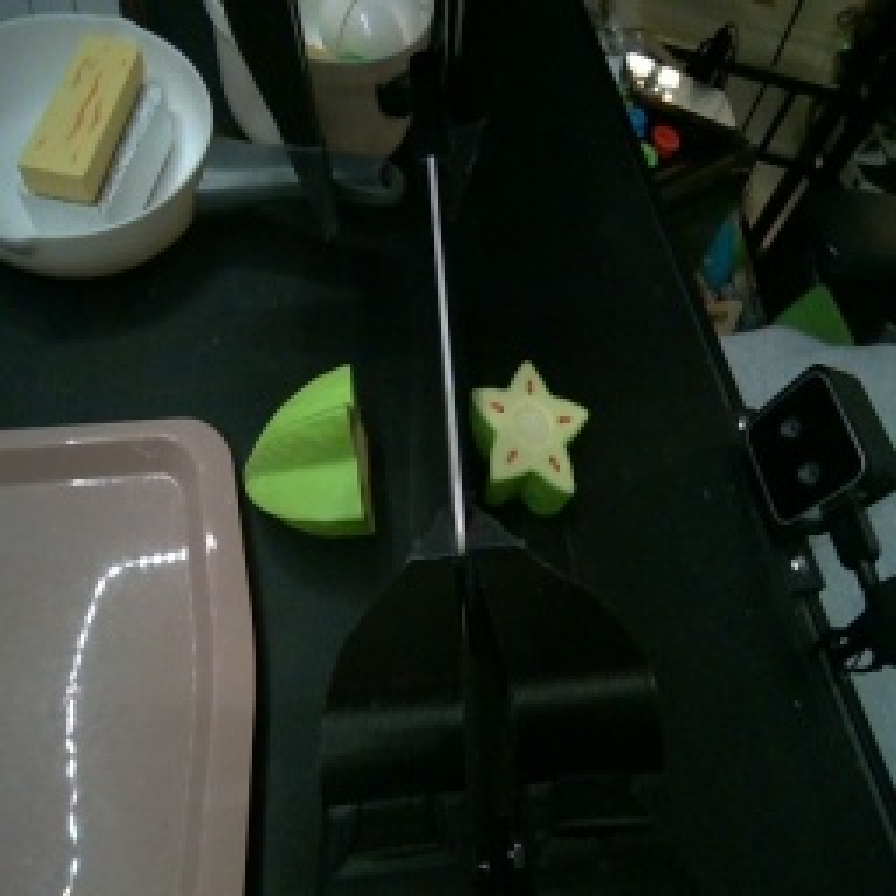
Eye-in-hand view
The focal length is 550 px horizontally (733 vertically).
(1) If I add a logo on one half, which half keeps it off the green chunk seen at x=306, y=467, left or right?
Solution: Right.
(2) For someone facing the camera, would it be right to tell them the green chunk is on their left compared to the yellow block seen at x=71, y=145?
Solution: Yes.
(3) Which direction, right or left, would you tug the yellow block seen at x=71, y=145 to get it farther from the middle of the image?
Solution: Left.
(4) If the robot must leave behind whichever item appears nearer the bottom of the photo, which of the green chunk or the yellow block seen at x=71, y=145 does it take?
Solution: The yellow block.
